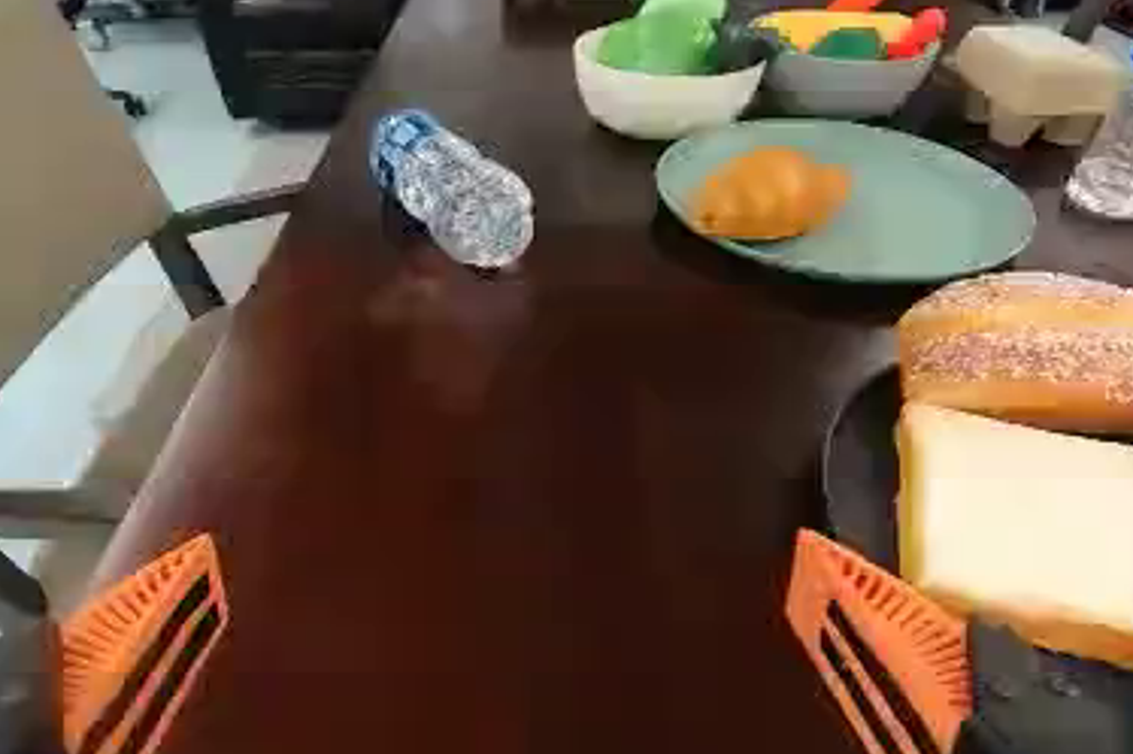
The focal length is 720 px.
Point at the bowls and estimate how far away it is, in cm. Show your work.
Position in the image: (658, 101)
Edges: (577, 74), (739, 110)
Apparent span = √((739 − 577)² + (110 − 74)²) = 166 px
Actual span ≈ 13.8 cm
Distance = focal length × actual span ÷ apparent span = 720 × 13.8 ÷ 166 = 59.9 cm
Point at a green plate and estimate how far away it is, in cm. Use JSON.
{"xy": [934, 213], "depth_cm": 51.2}
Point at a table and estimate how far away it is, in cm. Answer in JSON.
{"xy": [522, 473], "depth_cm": 32.7}
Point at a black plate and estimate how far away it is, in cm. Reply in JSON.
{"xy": [858, 473], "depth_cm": 32.0}
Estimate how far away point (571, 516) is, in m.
0.309
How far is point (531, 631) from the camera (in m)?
0.267
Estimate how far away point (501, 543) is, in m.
0.297
